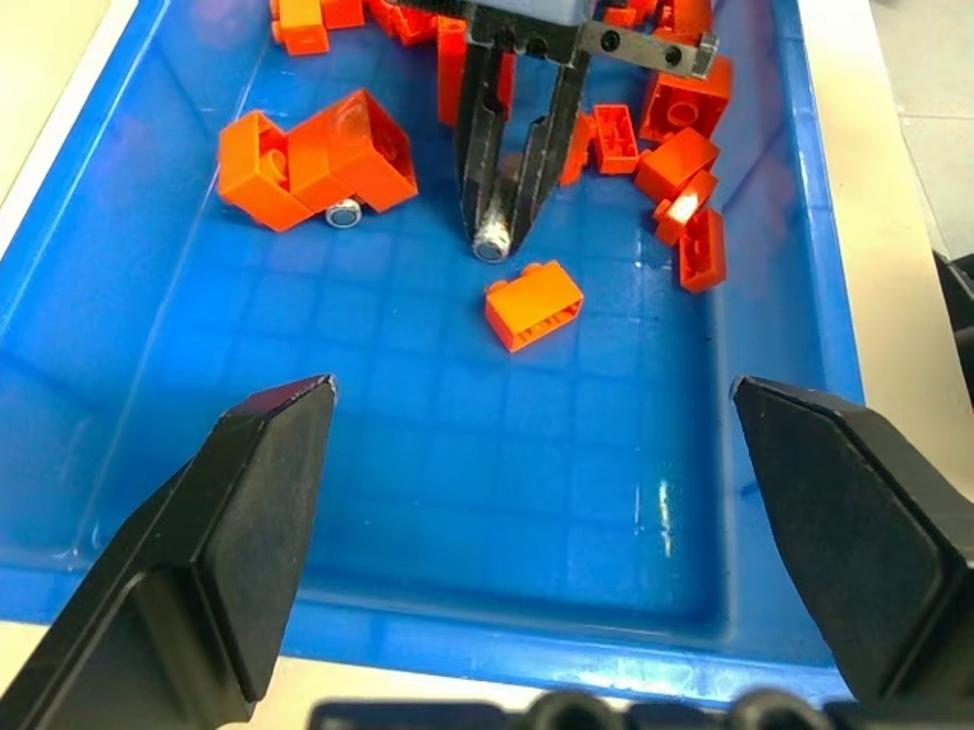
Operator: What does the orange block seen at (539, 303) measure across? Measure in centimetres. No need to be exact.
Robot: 2 cm
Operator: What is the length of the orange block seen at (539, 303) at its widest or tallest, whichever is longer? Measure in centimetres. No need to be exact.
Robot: 3 cm
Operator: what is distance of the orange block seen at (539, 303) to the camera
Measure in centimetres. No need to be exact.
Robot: 21 cm
